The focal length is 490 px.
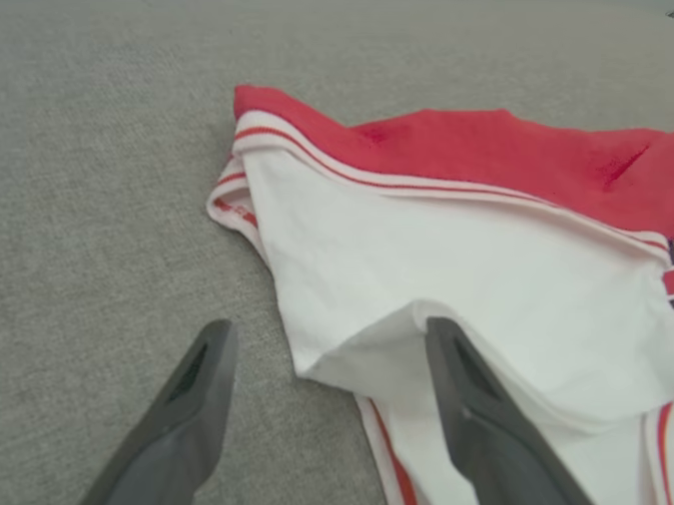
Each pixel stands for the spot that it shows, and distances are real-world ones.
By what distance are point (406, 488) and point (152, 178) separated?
12.6cm

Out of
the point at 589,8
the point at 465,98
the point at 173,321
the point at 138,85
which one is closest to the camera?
the point at 173,321

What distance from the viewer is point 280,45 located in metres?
0.243

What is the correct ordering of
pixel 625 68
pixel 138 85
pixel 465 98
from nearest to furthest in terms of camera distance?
pixel 138 85
pixel 465 98
pixel 625 68

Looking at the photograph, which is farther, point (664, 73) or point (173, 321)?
point (664, 73)

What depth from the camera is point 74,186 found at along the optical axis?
0.157 meters

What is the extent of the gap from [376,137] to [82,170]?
0.343 ft

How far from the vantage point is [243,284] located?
5.84 inches

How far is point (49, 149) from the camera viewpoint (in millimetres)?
165

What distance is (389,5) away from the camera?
308 millimetres

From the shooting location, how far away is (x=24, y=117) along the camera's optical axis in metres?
0.172

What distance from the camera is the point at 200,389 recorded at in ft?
0.267

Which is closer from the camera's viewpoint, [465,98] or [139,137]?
[139,137]

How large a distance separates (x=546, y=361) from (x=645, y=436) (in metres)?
0.039

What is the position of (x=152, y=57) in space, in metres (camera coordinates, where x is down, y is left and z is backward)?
(-0.082, 0.077, -0.212)

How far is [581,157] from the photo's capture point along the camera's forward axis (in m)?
0.214

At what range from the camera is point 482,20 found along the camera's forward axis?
33.0 centimetres

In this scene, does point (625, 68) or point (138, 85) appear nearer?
point (138, 85)

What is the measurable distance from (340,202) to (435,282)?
41 mm

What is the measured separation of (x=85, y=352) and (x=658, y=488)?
16.8 centimetres

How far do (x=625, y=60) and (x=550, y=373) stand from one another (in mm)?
305

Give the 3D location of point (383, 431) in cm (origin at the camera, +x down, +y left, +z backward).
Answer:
(5.0, -1.3, -13.1)

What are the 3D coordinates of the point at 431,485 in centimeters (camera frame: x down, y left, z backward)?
(6.0, -2.4, -12.0)
